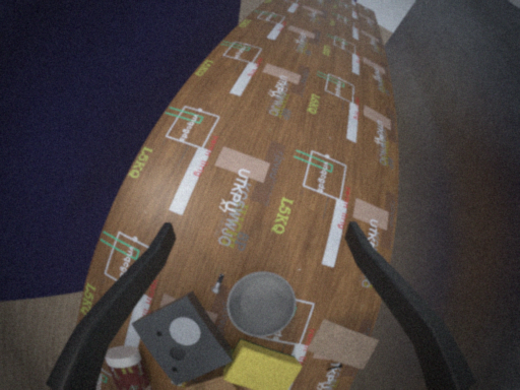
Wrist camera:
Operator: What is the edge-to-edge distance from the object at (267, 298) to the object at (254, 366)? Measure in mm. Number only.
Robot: 19
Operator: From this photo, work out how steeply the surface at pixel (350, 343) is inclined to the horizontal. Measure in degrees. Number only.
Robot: 13
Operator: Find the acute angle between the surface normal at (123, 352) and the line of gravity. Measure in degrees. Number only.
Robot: 90
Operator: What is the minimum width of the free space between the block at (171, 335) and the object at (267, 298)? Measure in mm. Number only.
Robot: 29
